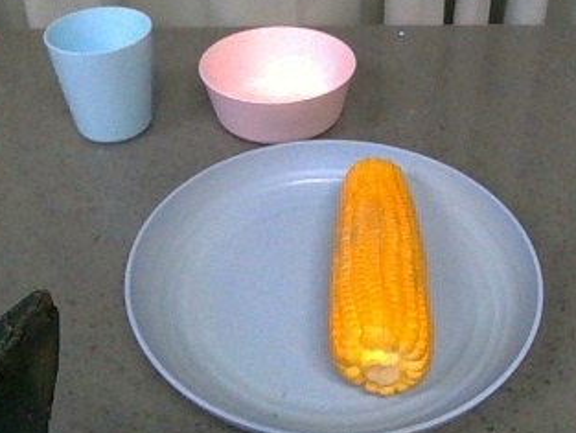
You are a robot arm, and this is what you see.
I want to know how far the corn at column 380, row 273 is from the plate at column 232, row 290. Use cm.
Somewhere around 9.4 centimetres.
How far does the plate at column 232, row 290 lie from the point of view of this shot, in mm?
I'd estimate 413 millimetres.
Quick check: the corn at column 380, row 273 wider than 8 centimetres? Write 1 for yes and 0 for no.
0
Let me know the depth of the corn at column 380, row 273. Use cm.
The depth is 36.3 centimetres.
